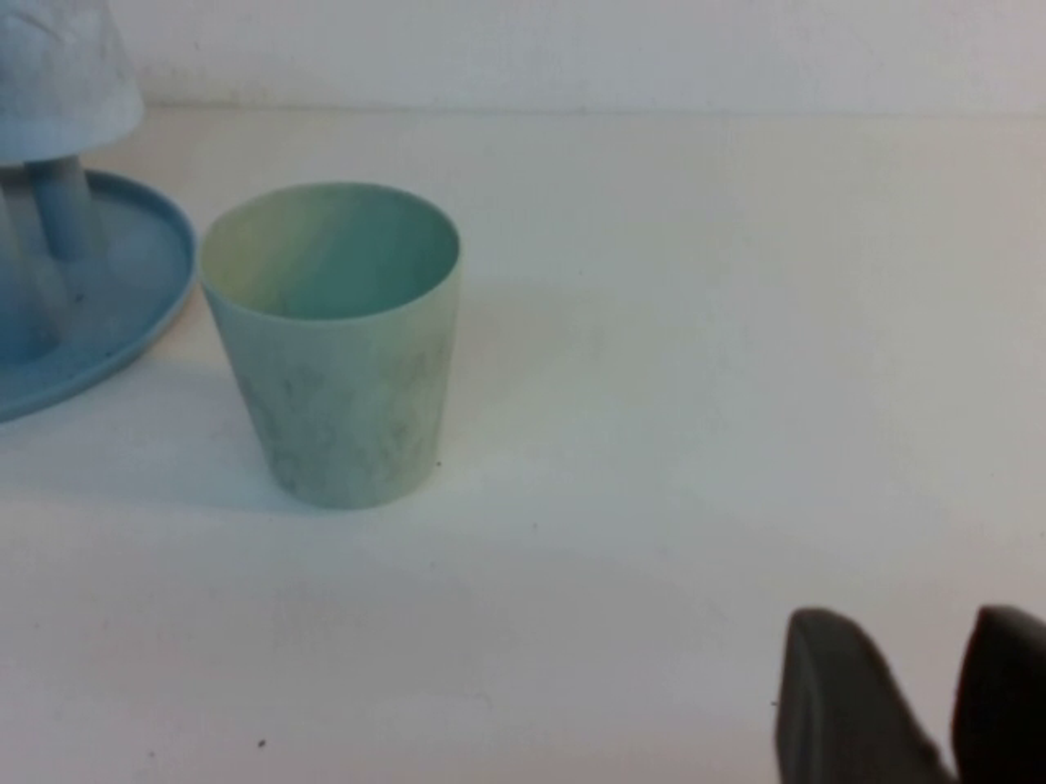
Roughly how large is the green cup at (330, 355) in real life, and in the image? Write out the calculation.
True size ≈ 10.5 cm
Endpoints: (330, 183), (330, 505)
Size in pixels = 505 - 183 = 322 px
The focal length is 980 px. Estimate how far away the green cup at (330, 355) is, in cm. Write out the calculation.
Depth = focal length * true size / size in pixels = 980 * 10.5 / 322 = 32.0 cm
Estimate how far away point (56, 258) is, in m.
0.431
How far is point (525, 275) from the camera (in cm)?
44.1
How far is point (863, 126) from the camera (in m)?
0.568
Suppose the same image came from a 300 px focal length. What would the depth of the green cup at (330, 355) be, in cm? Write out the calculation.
Depth = focal length * true size / size in pixels = 300 * 10.5 / 322 = 9.8 cm
